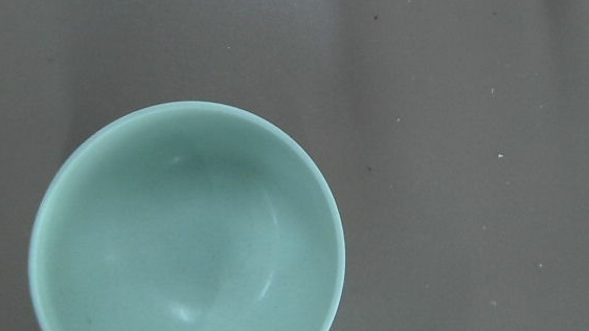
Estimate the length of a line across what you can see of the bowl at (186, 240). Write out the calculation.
True size ≈ 13.2 cm
Edges: (32, 229), (341, 229)
Size in pixels = 341 − 32 = 309 px
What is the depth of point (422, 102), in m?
0.275
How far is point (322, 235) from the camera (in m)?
0.221
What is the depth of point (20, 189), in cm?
26.2
